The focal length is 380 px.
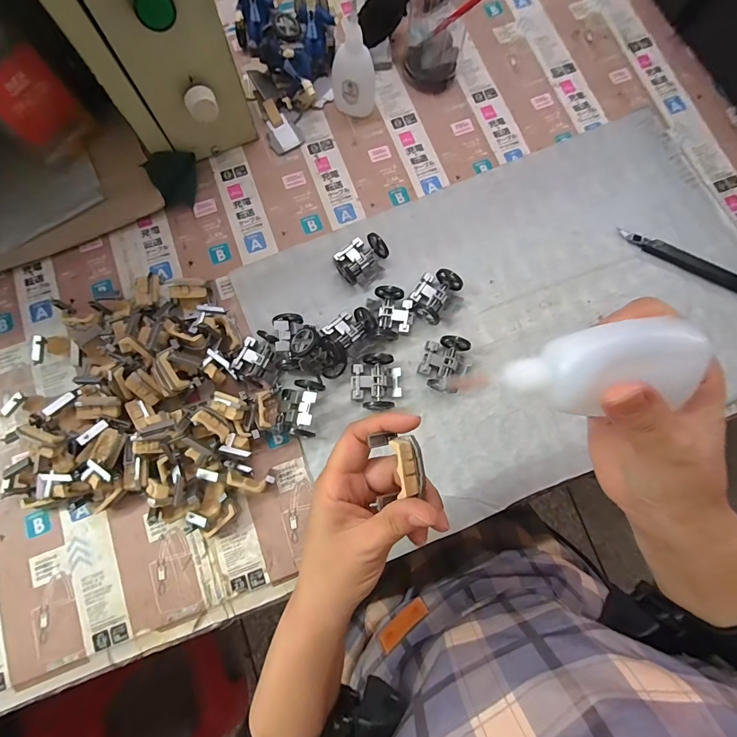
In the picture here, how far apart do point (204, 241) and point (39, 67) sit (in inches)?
7.16

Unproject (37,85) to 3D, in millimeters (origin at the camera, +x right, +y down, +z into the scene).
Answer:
(-283, -242, 330)

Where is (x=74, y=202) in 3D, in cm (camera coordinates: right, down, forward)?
(-28.9, -16.3, 37.8)

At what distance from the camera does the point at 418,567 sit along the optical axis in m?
0.42

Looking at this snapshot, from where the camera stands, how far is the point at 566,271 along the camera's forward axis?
1.258ft

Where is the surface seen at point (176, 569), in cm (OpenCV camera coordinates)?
(-16.0, 16.7, 32.0)

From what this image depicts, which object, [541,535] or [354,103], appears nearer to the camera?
[354,103]

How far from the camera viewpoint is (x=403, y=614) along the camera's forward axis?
0.36 m

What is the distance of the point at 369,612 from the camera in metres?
0.40

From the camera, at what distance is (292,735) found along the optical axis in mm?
219

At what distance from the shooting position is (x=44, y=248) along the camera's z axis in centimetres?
37.7

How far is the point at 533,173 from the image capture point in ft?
1.34

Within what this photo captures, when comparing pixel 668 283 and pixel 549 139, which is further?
pixel 549 139

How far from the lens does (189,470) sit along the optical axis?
1.083 feet

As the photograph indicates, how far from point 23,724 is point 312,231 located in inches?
28.06

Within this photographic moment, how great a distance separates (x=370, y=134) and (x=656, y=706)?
486 mm

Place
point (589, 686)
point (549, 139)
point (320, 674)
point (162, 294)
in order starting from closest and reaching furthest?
point (589, 686), point (320, 674), point (162, 294), point (549, 139)

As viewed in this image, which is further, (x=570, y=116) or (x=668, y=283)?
(x=570, y=116)

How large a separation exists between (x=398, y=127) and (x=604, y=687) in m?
0.48

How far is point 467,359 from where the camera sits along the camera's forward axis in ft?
1.18

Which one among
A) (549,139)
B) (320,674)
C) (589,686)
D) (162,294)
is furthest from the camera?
(549,139)

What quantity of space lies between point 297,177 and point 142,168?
14.8 cm

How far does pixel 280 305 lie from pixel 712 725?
1.225 feet
